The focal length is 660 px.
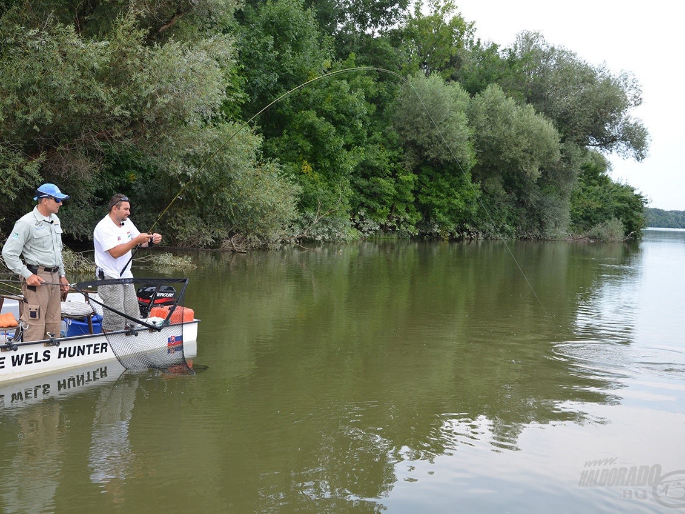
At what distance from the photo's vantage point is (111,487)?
470 centimetres

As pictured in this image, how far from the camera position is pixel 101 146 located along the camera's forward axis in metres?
17.5

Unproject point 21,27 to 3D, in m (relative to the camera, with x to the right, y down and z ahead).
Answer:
(-7.26, -5.18, 14.85)

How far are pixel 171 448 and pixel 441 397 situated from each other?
313 centimetres

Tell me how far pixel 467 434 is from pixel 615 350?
16.1 ft

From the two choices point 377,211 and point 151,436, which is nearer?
point 151,436

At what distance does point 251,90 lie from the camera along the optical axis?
1230 inches

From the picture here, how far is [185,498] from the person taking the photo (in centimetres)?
461

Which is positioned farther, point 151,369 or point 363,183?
point 363,183

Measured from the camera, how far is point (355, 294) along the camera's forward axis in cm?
1511

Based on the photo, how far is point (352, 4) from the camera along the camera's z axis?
43905 millimetres

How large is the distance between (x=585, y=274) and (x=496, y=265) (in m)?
3.57

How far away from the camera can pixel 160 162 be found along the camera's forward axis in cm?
1847

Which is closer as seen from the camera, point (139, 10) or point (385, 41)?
point (139, 10)

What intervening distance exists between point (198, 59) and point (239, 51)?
13.5m

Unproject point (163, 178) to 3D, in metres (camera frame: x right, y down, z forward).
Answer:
(-6.25, -2.74, 23.10)

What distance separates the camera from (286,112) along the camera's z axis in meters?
33.7

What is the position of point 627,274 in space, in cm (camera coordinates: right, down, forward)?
(982, 62, 2318)

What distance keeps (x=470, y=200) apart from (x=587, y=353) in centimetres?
3630

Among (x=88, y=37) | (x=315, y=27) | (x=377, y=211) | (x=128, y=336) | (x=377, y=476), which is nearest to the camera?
(x=377, y=476)

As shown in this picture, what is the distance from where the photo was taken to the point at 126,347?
7871 millimetres

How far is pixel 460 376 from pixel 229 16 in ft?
56.0

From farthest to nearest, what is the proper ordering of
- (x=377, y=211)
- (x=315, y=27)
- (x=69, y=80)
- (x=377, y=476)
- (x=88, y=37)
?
(x=377, y=211), (x=315, y=27), (x=88, y=37), (x=69, y=80), (x=377, y=476)
